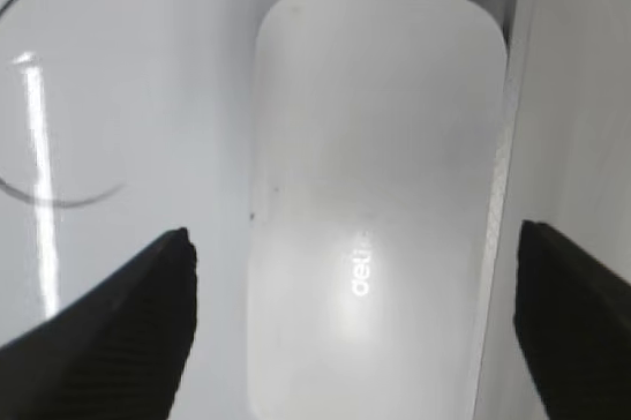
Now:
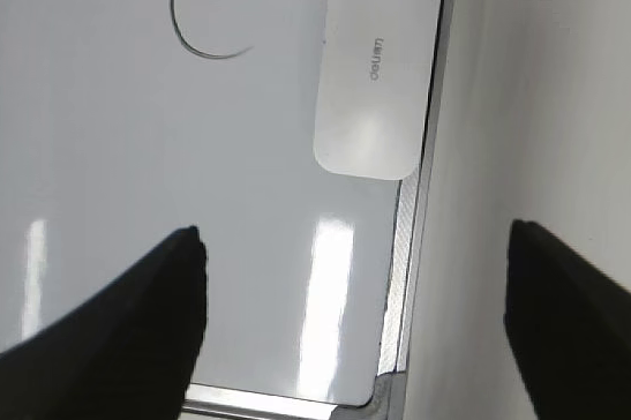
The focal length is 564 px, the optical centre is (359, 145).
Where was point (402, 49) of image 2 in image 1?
[415, 232]
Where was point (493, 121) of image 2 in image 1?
hidden
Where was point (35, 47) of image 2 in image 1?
out of view
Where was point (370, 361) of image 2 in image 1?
out of view
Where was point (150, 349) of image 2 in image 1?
on the gripper
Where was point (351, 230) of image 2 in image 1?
out of view
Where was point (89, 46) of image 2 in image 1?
out of view
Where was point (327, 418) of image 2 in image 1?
out of view
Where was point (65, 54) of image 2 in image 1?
out of view
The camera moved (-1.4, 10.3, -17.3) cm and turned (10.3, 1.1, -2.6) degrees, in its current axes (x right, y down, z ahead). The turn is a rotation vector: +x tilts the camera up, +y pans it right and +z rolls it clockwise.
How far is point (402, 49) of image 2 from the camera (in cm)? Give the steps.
In image 1: (415, 232)
Lens distortion: small
Corrected for the turn = (415, 232) rotated by (-10.3, -1.1, 2.6) degrees = (400, 342)
Parallax in y = 342 - 49 = 293 px
Pixels from centre = 342 - 145 = 197 px
Depth = (focal length * move down - pixels from centre * move ahead) / parallax = (564 * 10.3 - 197 * (-17.3)) / 293 = (5809.2 - (-3408.1)) / 293 = 9217.3 / 293 = 31.5 cm
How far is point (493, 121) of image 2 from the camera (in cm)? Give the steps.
In image 1: hidden, so can't triangulate
Depth ~ 34.7 cm
